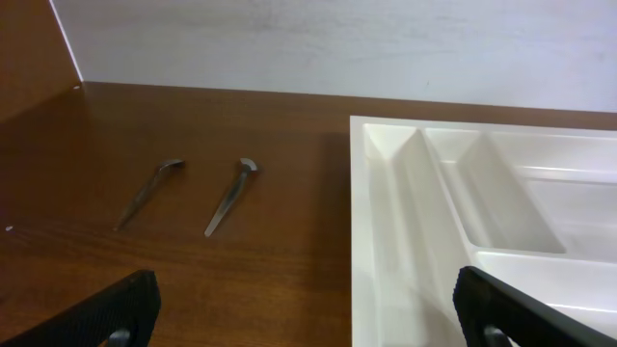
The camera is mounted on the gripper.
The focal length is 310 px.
Between point (547, 231) and point (507, 243), which is at greater depth? Return JSON.
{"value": "point (507, 243)"}
Need depth of point (377, 140) from the camera. Give it in centimetres. Return JSON.
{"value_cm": 41.6}
From where this photo was taken, how far away is point (277, 165), in centimetres? Return JSON.
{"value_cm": 42.0}
How far off is point (507, 243) from point (377, 140), in centimetres? Return JSON.
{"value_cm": 19.0}
camera to point (585, 131) distance pls
Give it in centimetres. Return JSON.
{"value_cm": 38.8}
